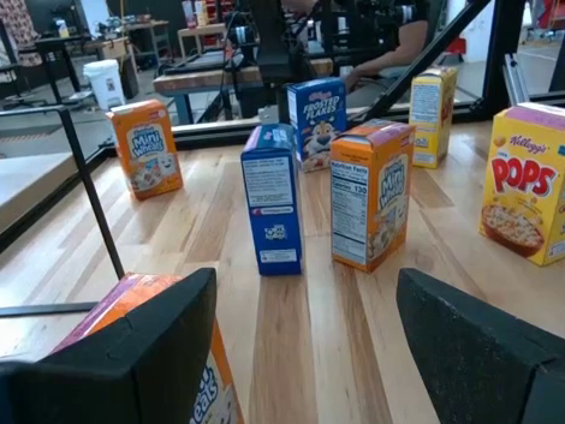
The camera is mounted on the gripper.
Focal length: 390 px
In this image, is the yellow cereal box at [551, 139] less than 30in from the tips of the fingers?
Yes.

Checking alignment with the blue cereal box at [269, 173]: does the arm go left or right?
Left.

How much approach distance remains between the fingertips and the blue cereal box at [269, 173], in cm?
~21.6cm.

